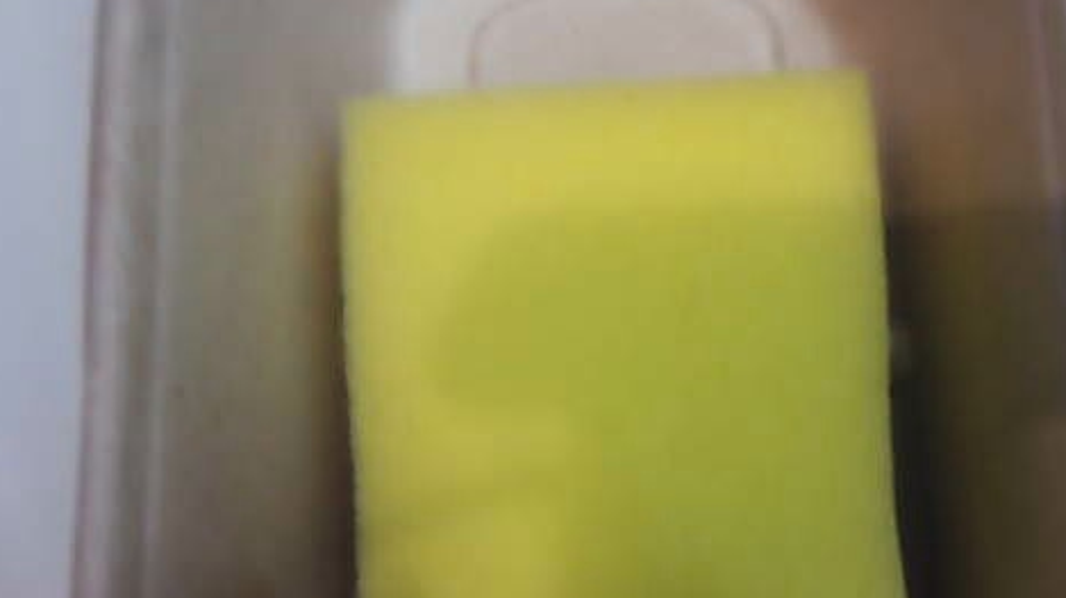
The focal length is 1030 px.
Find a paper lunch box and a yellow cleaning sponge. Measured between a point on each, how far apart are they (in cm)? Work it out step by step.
Paper lunch box: at (151, 292), depth ≈ 11.4 cm
Yellow cleaning sponge: at (619, 408), depth ≈ 12.0 cm
Difference in the image plane ≈ 5.3 cm
Depth difference = 12.0 - 11.4 = 0.6 cm
Distance = √(difference in the image plane² + depth difference²) = √(5.3² + 0.6²) = 5.3 cm
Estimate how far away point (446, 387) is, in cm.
12.1
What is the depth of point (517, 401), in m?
0.120
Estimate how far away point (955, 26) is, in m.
0.127
